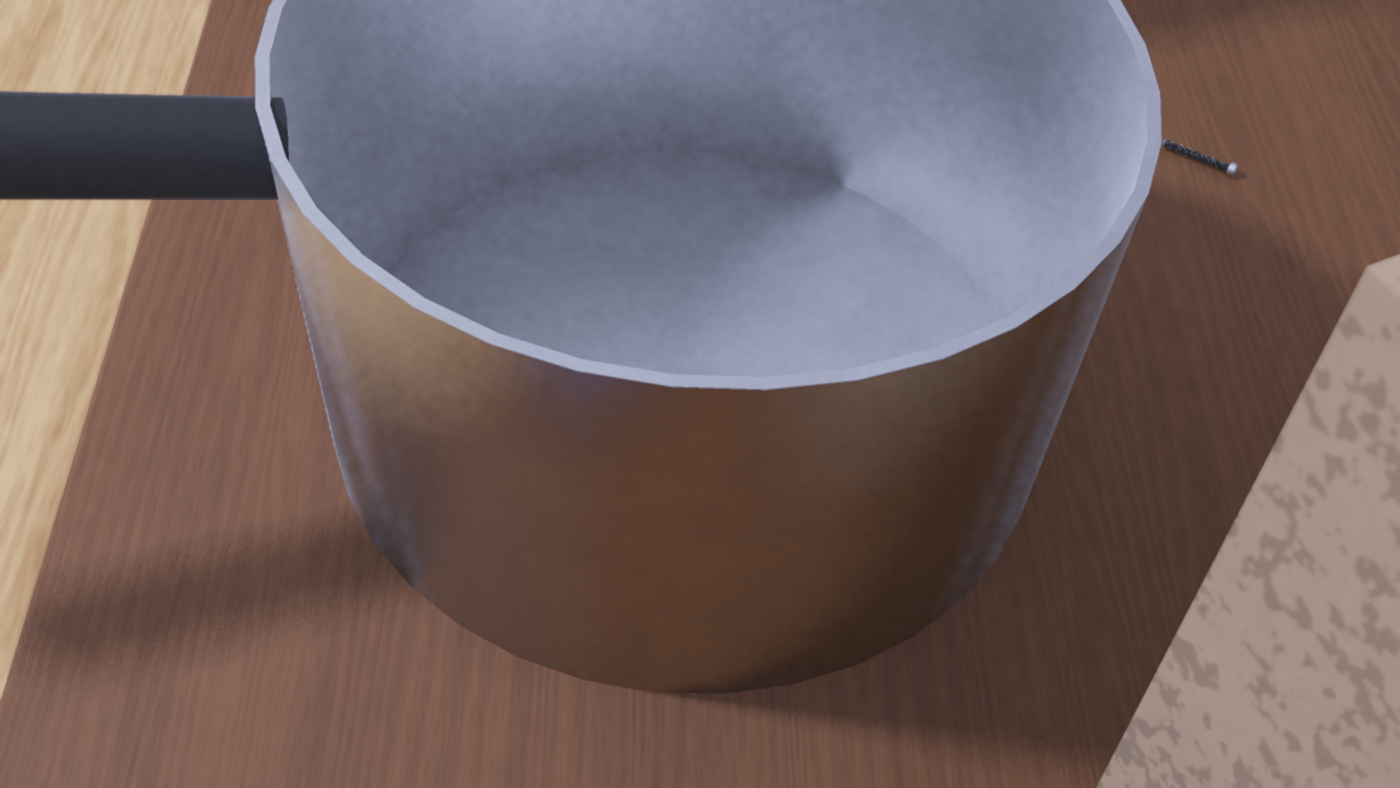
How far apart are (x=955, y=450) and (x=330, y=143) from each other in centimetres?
17.9

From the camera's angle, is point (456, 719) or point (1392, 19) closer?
point (456, 719)

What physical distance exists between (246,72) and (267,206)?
65mm

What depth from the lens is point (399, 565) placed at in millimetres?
398

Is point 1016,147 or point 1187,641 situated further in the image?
point 1016,147

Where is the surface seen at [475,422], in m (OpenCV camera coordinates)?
(-0.045, 0.006, 0.322)

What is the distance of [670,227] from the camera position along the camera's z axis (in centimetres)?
48.2

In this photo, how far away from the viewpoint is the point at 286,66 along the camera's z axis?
1.202 ft

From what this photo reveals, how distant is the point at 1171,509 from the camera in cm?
42.9

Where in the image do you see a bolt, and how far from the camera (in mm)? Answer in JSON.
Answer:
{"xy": [1201, 157], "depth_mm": 518}

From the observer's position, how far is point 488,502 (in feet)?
1.122

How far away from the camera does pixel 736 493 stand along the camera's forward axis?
12.64 inches

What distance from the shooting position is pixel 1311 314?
47.9 centimetres

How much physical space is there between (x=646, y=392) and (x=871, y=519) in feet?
0.223

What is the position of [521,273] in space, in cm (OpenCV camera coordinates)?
(-5.2, -3.5, 46.7)

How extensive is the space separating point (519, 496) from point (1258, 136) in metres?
0.315

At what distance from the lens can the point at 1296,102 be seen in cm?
54.5

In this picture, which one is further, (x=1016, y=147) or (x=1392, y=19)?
(x=1392, y=19)
